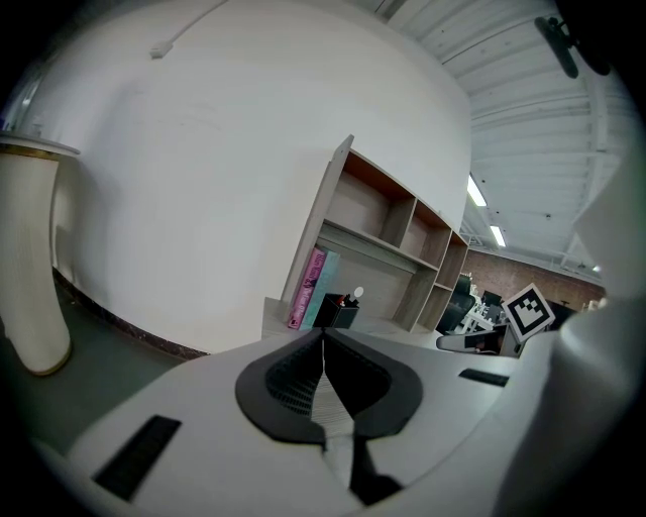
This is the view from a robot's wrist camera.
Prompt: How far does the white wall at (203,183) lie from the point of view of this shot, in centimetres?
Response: Depth: 39.2 cm.

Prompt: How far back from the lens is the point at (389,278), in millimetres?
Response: Estimated at 691 mm.

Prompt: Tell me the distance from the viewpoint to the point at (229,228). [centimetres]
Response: It's roughly 45.1 cm from the lens.

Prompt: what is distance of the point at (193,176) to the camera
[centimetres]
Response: The point at (193,176) sits about 37.5 cm away.

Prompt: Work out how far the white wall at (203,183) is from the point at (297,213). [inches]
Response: It's about 13.1 in.

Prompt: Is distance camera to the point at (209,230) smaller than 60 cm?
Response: Yes

